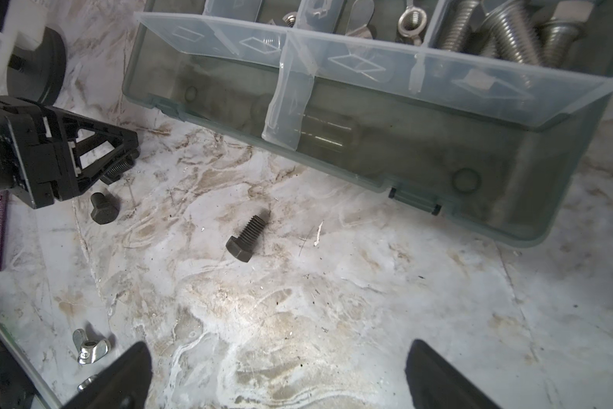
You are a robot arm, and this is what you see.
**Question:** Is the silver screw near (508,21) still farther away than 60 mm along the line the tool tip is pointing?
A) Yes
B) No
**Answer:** A

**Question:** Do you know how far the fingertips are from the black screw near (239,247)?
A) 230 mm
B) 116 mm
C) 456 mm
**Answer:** B

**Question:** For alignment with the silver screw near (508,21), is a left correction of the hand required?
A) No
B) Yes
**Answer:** A

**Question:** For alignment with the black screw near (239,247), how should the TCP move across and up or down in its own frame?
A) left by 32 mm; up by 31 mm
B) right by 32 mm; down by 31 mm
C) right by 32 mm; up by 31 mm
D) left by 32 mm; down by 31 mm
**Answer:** D

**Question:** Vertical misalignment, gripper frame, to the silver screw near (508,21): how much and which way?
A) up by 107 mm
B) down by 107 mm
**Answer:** A

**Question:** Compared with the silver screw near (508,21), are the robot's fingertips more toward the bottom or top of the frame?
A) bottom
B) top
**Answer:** A

